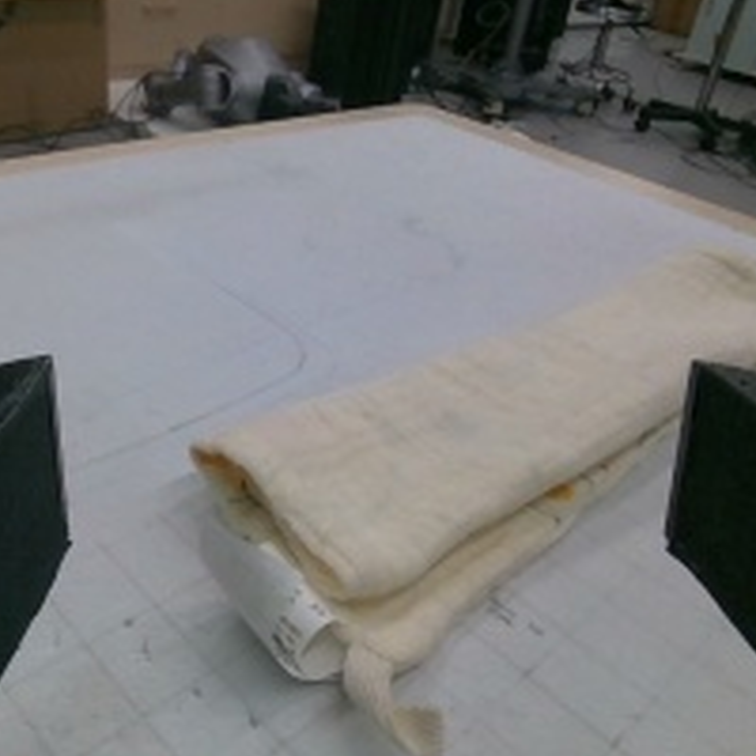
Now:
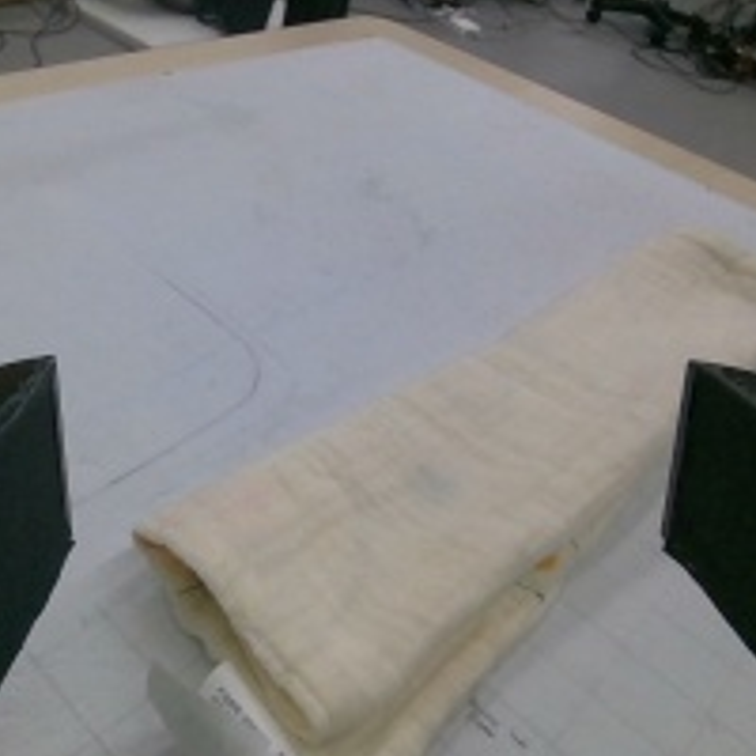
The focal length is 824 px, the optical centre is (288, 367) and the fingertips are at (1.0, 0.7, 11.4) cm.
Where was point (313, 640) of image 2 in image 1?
[346, 527]
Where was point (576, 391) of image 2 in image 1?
[591, 362]
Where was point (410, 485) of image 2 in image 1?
[436, 425]
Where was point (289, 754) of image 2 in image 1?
[321, 606]
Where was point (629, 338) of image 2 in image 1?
[645, 327]
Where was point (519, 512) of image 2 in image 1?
[535, 443]
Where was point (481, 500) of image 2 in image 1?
[501, 436]
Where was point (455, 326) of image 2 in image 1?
[485, 325]
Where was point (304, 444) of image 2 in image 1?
[342, 393]
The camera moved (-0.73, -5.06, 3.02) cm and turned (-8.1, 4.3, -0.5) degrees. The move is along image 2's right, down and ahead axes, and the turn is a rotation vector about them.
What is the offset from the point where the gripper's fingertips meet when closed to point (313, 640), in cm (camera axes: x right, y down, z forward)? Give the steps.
In image 1: (346, 527)
Lens distortion: small
Without the rotation = (346, 527) rotated by (8.1, -4.3, 0.5) degrees = (283, 409)
Shift in y = 409 - 640 = -231 px
Pixels from centre = 409 - 367 = 42 px
Depth = (focal length * move down - pixels from centre * move ahead) / shift = (824 * (-5.06) - 42 * 3.02) / (-231) = (-4169.44 - 126.84) / (-231) = -4296.28 / (-231) = 18.6 cm
Right of the camera = (x - centre x) * depth / focal length = (313 - 288) * 18.6 / 824 = 0.6 cm
Down from the camera = (y - centre y) * depth / focal length = (640 - 367) * 18.6 / 824 = 6.2 cm
From the fingertips = (right, down, depth) - fingertips = (0.6, 6.2, 18.6) - (1.0, 0.7, 11.4) = (-0.4, 5.5, 7.2) cm
Between the fingers? no
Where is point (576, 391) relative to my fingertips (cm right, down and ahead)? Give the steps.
In image 1: (591, 362)
Lens distortion: small
Without the rotation = (591, 362) rotated by (8.1, -4.3, 0.5) degrees = (526, 248)
Shift in y = 248 - 391 = -143 px
Pixels from centre = 248 - 367 = -119 px
Depth = (focal length * move down - pixels from centre * move ahead) / shift = (824 * (-5.06) - (-119) * 3.02) / (-143) = (-4169.44 - (-359.38)) / (-143) = -3810.06 / (-143) = 26.6 cm
Right of the camera = (x - centre x) * depth / focal length = (576 - 288) * 26.6 / 824 = 9.3 cm
Down from the camera = (y - centre y) * depth / focal length = (391 - 367) * 26.6 / 824 = 0.8 cm
From the fingertips = (right, down, depth) - fingertips = (9.3, 0.8, 26.6) - (1.0, 0.7, 11.4) = (8.3, 0.1, 15.2) cm
Between the fingers? no
